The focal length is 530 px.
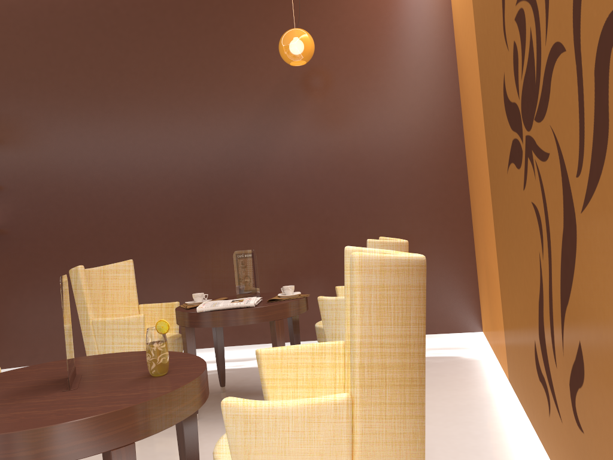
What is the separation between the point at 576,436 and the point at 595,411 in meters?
0.28

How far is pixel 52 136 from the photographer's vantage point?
5.05 meters

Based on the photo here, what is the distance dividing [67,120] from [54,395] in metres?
4.16

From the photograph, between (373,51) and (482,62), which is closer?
(482,62)

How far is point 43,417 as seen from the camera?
4.30 ft

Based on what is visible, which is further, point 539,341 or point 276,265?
point 276,265

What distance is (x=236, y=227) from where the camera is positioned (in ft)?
16.5

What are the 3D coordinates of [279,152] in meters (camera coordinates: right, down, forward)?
(-0.25, -0.73, 4.98)

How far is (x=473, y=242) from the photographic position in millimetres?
4646

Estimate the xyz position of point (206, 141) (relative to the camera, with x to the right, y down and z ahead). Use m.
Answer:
(-0.95, -0.85, 5.06)

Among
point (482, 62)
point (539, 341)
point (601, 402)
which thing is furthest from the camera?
point (482, 62)

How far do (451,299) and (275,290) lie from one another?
160 centimetres

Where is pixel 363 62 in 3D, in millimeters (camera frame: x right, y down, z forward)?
(516, -1526, 4841)

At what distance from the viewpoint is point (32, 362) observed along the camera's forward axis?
16.3 feet

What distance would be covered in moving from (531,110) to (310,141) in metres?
3.21

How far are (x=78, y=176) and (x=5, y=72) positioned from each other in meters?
1.18

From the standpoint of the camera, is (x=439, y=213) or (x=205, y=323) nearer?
(x=205, y=323)

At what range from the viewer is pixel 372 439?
1295 millimetres

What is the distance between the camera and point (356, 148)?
4856 millimetres

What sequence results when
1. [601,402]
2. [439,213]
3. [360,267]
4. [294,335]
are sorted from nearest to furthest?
[360,267] < [601,402] < [294,335] < [439,213]

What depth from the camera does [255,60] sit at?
16.4ft

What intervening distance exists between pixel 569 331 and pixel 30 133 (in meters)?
4.98

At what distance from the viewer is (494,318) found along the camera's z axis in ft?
11.9
